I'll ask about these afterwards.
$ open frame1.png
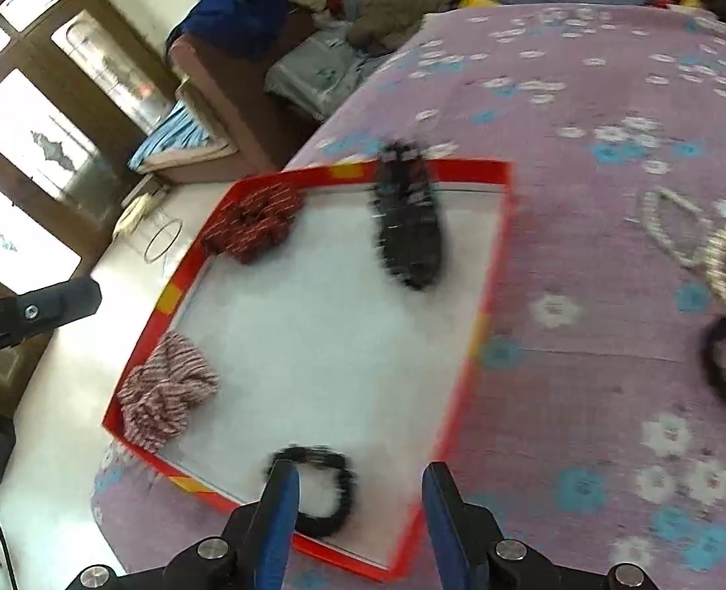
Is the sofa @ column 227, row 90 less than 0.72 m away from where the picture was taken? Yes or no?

No

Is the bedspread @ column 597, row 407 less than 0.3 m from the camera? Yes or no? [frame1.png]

Yes

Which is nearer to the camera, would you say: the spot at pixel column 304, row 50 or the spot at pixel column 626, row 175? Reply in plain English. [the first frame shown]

The spot at pixel column 626, row 175, I think.

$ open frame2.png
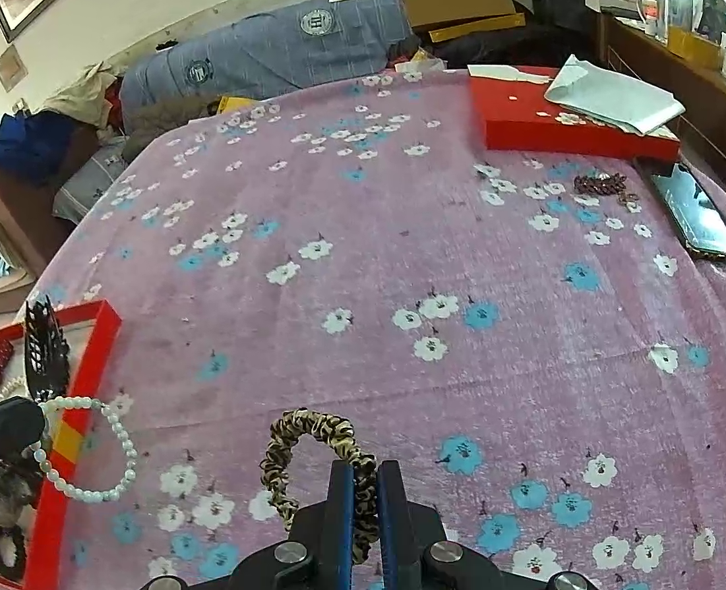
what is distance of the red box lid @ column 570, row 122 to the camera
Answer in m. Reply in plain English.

It's 0.36 m away.

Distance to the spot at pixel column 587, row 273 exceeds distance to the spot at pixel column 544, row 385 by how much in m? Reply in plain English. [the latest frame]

The spot at pixel column 587, row 273 is farther by 0.05 m.

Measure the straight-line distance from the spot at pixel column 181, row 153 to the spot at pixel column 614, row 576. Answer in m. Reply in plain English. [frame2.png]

About 0.73 m apart.

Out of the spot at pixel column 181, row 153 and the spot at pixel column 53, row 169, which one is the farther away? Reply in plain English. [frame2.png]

That would be the spot at pixel column 53, row 169.

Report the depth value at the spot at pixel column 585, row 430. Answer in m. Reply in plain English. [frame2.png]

It's about 0.19 m away.

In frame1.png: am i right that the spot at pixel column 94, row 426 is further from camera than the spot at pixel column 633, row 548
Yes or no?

Yes

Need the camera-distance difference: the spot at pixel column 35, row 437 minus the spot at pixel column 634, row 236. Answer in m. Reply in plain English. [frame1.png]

by 1.74 m

